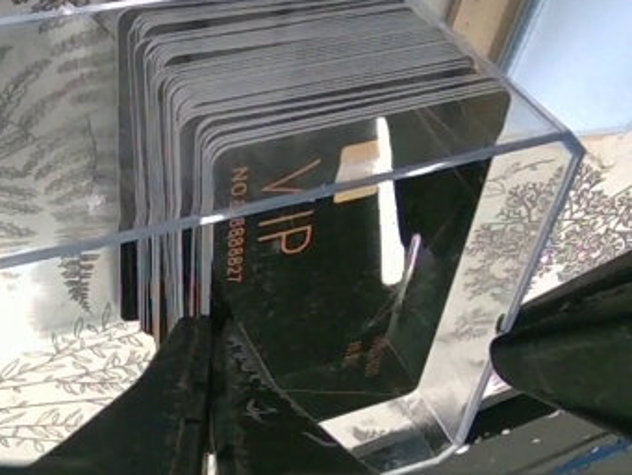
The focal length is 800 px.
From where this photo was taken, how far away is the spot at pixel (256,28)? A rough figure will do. 15 cm.
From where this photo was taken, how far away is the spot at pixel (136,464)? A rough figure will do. 8 cm.
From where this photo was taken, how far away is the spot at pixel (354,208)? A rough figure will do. 14 cm.
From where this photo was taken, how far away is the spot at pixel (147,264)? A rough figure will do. 17 cm.
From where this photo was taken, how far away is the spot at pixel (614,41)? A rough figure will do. 20 cm.
